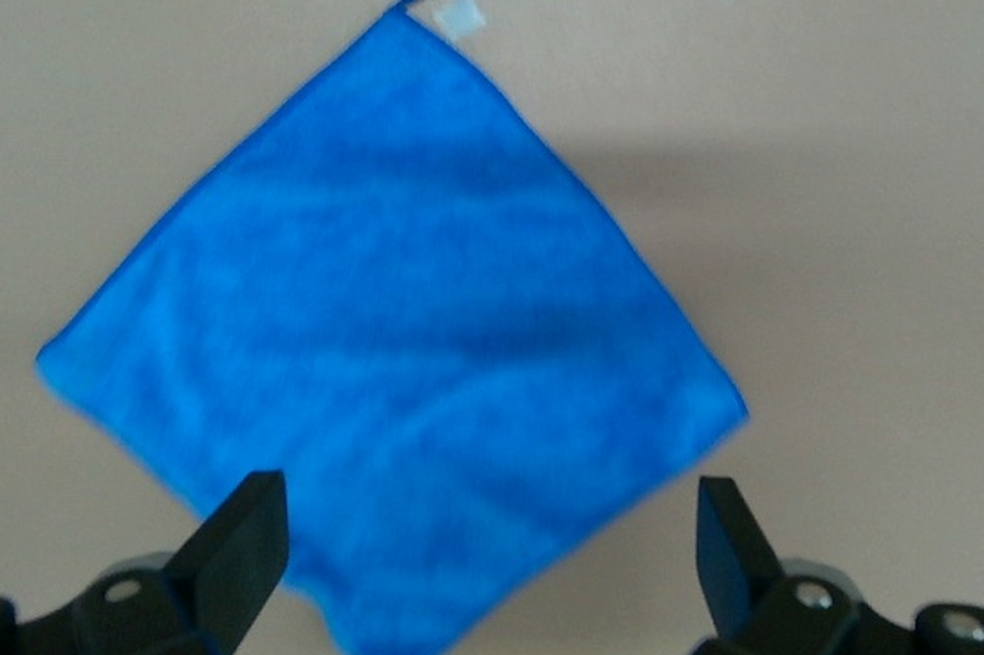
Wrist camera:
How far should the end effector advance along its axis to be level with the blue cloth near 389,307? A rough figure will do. 0.21 m
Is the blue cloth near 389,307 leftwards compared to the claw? yes
